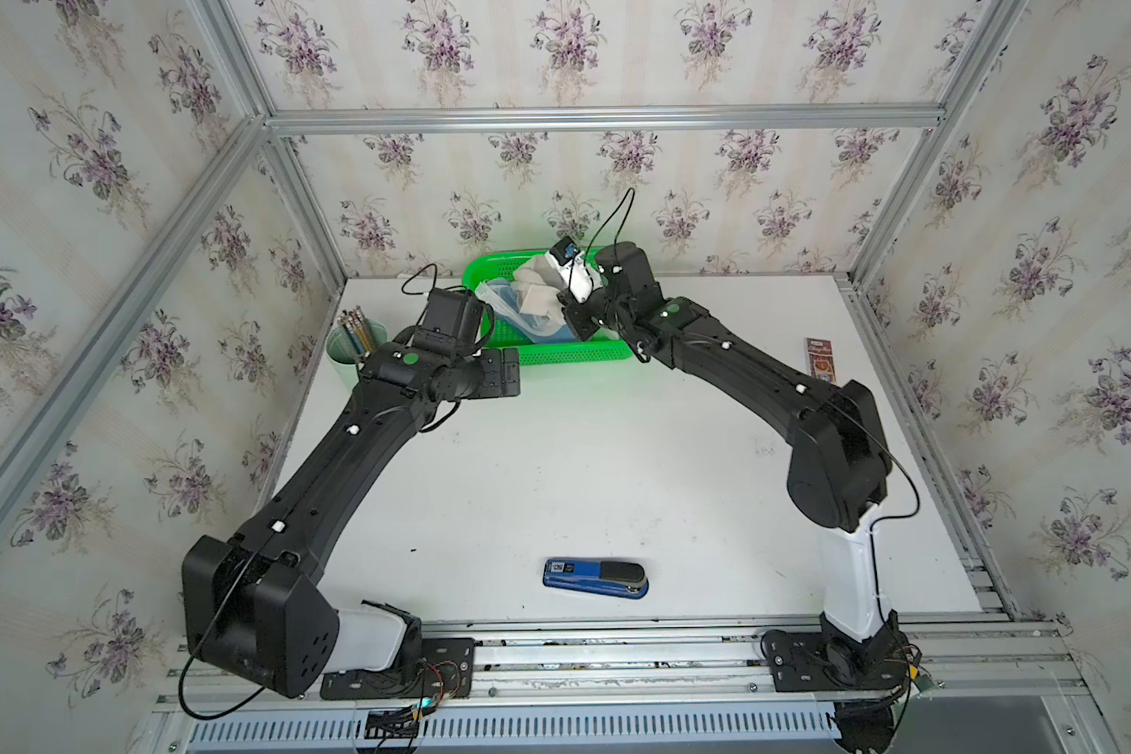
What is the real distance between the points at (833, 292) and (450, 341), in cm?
93.8
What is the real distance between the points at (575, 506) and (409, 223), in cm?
68.2
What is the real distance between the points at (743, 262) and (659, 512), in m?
0.63
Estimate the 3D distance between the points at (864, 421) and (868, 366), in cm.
62.7
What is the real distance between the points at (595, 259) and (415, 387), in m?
0.29
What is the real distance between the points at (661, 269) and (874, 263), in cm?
47.6
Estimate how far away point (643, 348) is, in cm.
66.4
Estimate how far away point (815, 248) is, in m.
1.23
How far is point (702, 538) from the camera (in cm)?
85.9
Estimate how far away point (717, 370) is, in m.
0.60
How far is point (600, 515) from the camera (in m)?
0.89
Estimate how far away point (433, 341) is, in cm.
60.6
